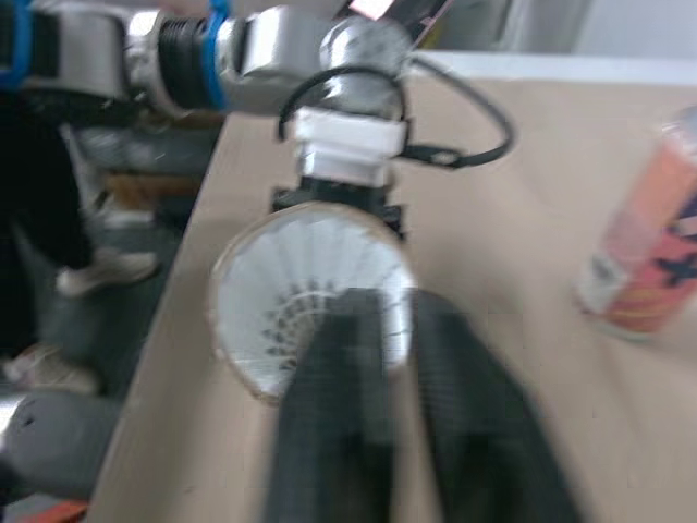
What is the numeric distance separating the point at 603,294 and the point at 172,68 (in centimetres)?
30.5

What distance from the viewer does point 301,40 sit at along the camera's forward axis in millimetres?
242

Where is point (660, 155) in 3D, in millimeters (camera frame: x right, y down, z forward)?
(156, -53, 214)

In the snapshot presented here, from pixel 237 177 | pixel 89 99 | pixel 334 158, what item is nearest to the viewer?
pixel 334 158

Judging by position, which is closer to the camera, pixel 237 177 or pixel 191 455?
pixel 191 455

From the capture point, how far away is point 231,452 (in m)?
0.23

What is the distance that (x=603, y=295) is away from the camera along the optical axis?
0.27 meters

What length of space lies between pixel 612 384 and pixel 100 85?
36.6cm

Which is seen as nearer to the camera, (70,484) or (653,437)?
(653,437)

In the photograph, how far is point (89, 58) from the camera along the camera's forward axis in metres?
0.26

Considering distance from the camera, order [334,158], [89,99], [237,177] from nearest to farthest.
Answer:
[334,158] → [89,99] → [237,177]

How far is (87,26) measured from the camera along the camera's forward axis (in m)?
0.26

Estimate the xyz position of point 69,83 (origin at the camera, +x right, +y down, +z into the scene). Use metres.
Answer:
(-0.174, -0.110, 0.262)

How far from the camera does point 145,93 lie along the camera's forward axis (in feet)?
0.91

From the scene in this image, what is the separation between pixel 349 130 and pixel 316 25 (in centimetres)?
9.7

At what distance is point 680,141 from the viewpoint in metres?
0.20

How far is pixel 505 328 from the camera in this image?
0.938 ft

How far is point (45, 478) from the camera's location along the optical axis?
12.86 inches

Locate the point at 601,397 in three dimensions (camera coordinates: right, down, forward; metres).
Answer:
(0.149, 0.081, 0.253)

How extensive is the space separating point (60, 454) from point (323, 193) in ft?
1.01

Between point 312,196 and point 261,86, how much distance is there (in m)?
0.08

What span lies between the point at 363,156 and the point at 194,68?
138 mm

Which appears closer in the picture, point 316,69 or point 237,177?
point 316,69
